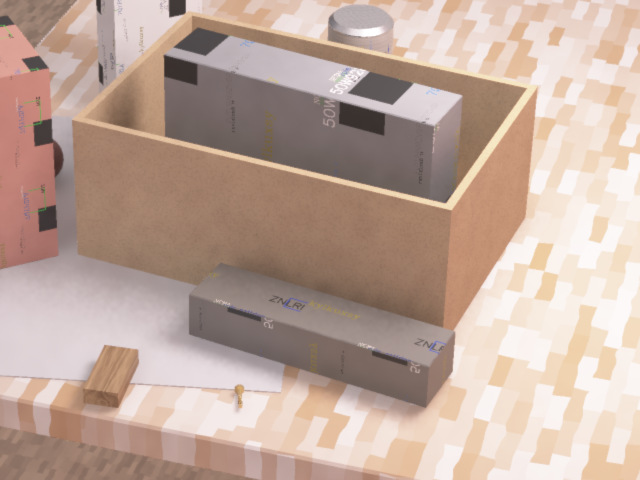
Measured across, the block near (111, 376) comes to 0.03 m.
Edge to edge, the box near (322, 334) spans 0.06 m.
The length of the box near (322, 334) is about 0.20 m.
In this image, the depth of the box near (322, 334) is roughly 1.47 m.
